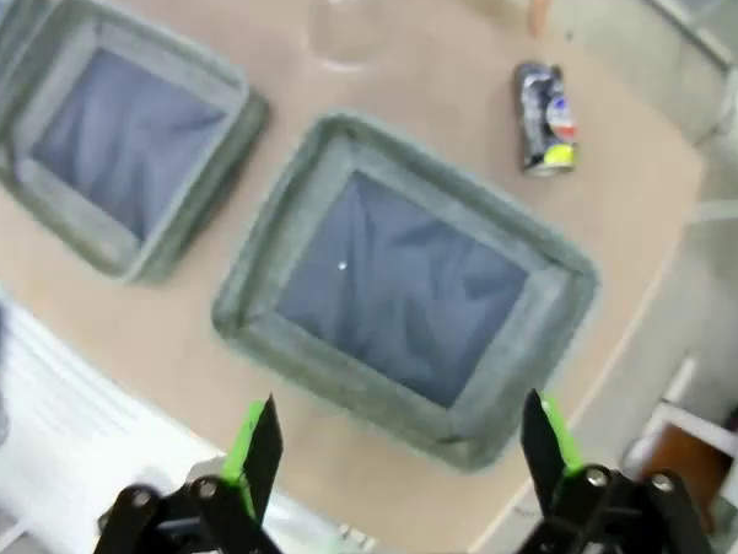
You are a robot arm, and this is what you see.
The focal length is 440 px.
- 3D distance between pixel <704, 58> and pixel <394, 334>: 1.866m
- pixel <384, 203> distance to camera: 0.427m
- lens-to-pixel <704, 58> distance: 1.310m
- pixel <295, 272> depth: 0.430m
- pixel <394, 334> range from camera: 0.433m
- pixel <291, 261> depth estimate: 0.429m
